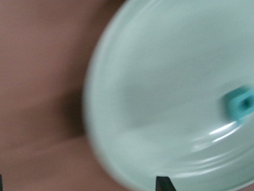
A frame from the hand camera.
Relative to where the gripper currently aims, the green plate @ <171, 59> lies 6.4 cm to the right and 7.6 cm up.
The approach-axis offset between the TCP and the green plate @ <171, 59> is 3.4 cm.
